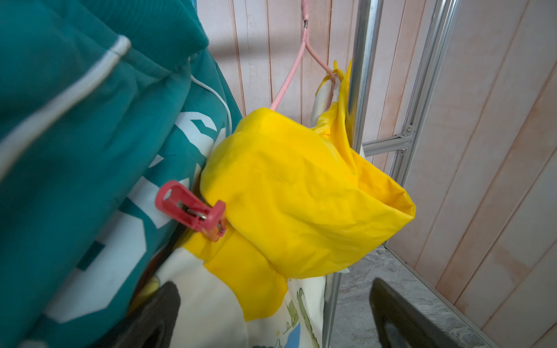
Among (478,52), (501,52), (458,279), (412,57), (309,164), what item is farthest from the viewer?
(458,279)

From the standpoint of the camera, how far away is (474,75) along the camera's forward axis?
0.446m

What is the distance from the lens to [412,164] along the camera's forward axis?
618mm

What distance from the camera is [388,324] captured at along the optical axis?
8.2 centimetres

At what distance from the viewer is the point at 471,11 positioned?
1.410 feet

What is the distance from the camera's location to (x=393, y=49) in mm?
479

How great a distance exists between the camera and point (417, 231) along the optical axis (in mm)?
648

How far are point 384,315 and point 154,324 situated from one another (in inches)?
3.72

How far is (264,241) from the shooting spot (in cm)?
11.7

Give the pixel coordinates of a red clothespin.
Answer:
(189, 211)

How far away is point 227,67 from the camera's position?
38.8cm

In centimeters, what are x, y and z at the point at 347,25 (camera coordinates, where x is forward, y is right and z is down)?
(42.6, 16.3, -31.3)

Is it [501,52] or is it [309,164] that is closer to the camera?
[309,164]

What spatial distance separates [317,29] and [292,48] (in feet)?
0.215

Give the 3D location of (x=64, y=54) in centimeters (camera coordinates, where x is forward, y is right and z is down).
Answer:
(5.5, -5.9, -3.3)

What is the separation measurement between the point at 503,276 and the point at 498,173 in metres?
0.238

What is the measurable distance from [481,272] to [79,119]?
79.0cm

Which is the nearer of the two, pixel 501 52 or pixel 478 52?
pixel 501 52
